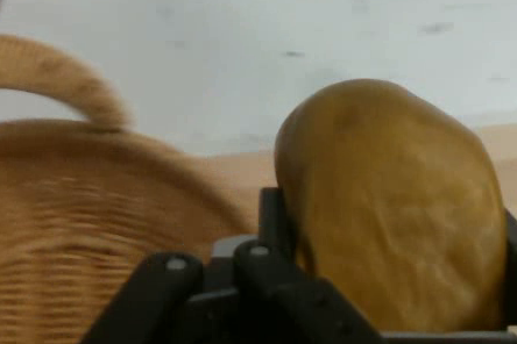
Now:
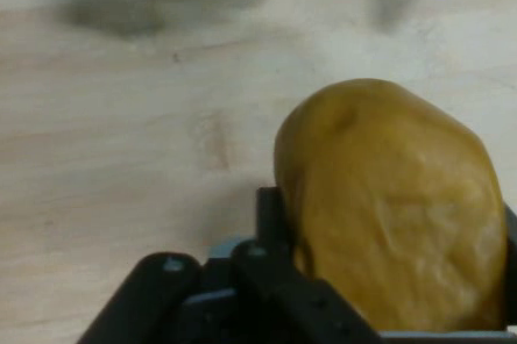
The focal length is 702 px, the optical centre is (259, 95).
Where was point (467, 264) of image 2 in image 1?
moved
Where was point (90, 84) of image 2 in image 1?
out of view
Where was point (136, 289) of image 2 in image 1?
on the gripper
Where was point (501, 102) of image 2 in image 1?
out of view
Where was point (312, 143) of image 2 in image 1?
moved
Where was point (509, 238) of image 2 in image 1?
on the gripper
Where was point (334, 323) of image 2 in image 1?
on the gripper
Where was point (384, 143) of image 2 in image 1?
moved
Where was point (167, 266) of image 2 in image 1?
on the gripper
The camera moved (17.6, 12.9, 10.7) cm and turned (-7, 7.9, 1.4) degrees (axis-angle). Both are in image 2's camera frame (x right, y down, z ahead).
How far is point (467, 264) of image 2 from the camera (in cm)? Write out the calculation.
In image 1: it moved, so can't triangulate
Depth ≈ 13.8 cm
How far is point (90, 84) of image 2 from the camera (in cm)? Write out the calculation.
In image 1: out of view, so can't triangulate
Depth ≈ 25.3 cm
